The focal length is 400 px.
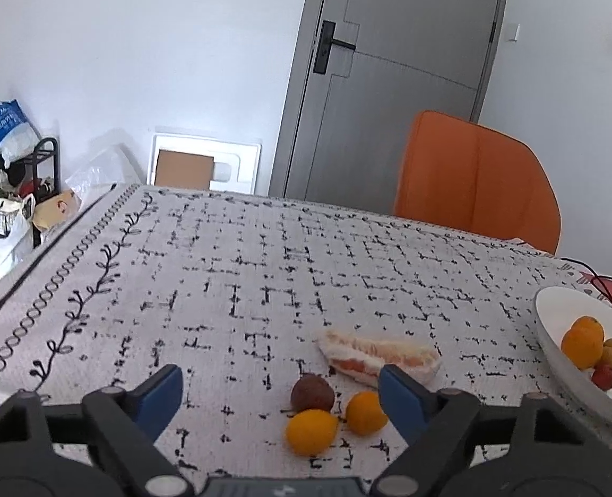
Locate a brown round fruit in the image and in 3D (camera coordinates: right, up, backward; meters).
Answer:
(312,393), at (0.004, -0.076, -0.199)

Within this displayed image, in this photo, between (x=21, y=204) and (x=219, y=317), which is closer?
(x=219, y=317)

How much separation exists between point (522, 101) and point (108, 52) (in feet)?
5.539

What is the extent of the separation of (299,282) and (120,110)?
1522 mm

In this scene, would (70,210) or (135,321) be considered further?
(70,210)

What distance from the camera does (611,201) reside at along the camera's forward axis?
2.927 ft

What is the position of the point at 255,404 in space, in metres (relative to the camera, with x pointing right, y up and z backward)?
(-0.027, -0.084, -0.202)

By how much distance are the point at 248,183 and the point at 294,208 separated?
1227mm

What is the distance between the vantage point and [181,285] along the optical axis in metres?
0.287

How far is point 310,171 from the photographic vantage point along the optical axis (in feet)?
5.541

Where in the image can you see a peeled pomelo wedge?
[380,356]

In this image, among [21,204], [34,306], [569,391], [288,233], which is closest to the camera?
[34,306]

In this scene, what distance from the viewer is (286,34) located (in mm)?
1429

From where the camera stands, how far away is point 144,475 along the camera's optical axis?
5.6 cm

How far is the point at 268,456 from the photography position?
0.572 ft

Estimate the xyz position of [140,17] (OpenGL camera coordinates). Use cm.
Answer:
(-65.3, 96.1, -130.9)

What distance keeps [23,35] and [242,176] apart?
4.078 feet

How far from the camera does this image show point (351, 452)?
7.35 inches

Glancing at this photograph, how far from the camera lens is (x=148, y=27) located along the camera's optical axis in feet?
4.391
